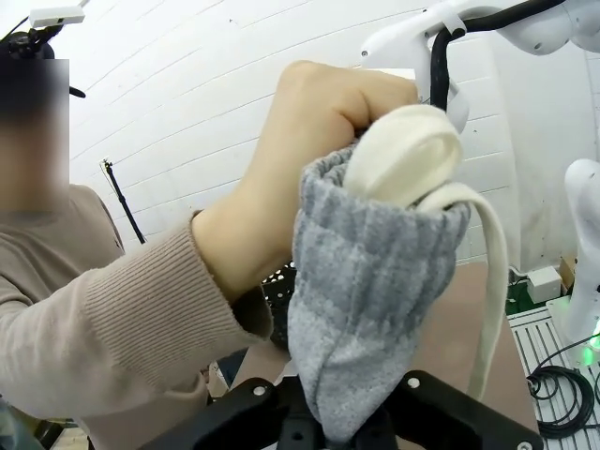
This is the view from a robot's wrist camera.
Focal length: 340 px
[request] camera to pixel (53, 436) distance pls
[reply] 1.73 m
[request] How far into the scene is pixel (547, 372), counting from the camera?
[reply] 0.54 m
[request] Quick one: depth of pixel (491, 201)?
[reply] 1.61 m
[request] How far off is pixel (526, 268) from whoever took this picture?
[reply] 1.70 m
[request] Which of the two, pixel (183, 36) or pixel (167, 178), is further from the camera?
[reply] pixel (167, 178)
[request] I want to know how far pixel (180, 57) is from the camera.
[reply] 1.66 m
[request] Please determine how far apart pixel (167, 178) and pixel (547, 372) are.
[reply] 2.13 m
